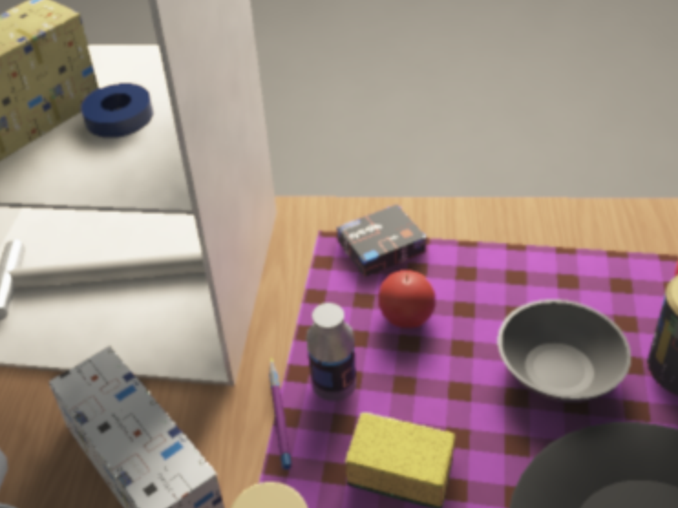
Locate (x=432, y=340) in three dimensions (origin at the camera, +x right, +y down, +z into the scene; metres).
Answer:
(0.099, 0.093, 0.969)

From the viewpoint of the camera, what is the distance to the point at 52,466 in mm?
872

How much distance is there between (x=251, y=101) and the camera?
94.7 centimetres

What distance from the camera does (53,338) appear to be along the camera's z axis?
983 millimetres

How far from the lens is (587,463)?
0.85 metres

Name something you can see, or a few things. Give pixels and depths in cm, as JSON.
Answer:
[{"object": "bowl", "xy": [563, 349], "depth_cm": 94.9}, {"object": "box", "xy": [139, 454], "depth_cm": 79.1}]

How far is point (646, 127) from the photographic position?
2.50m

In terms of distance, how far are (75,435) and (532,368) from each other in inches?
18.56

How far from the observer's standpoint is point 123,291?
1032 millimetres

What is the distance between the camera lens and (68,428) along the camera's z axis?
0.90 meters

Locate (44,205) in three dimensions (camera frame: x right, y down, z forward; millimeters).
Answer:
(-269, -44, 778)

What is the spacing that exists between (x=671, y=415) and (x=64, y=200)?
0.61 meters

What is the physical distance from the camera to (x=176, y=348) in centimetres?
96.7
